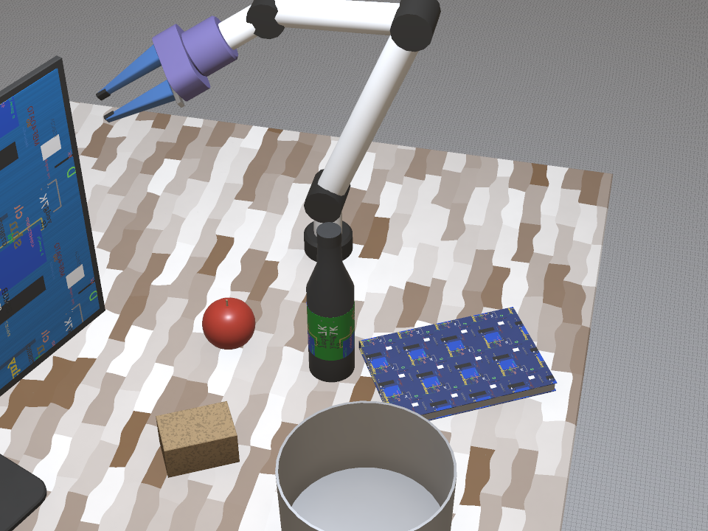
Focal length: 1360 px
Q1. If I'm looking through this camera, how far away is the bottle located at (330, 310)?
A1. approx. 5.5 ft

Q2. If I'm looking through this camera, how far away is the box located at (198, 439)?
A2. approx. 5.3 ft

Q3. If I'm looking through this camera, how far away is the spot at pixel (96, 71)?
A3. approx. 11.9 ft

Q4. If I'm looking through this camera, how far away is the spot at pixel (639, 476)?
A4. approx. 8.5 ft

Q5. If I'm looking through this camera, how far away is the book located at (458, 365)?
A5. approx. 5.7 ft

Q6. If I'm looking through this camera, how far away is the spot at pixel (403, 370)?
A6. approx. 5.7 ft

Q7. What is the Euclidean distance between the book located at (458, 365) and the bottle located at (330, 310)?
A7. approx. 0.7 ft

